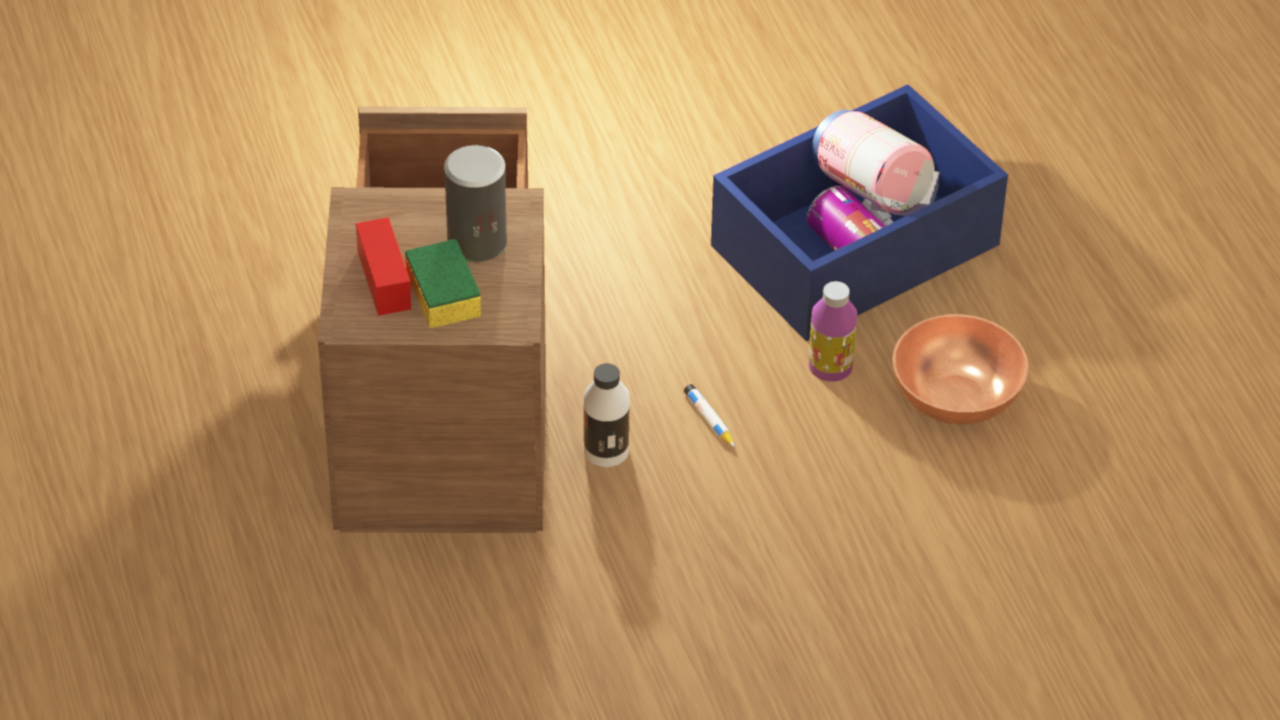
does the jar near <873, 160> sit further than 2.5 m away from the lens
Answer:
Yep
how far apart the bowl near <959, 368> and the can near <476, 202>
(in meters)
Answer:
0.71 m
How far would I have to move to get from the bottle near <833, 334> to the jar near <873, 160> in a straight line, in meters?
Answer:
0.23 m
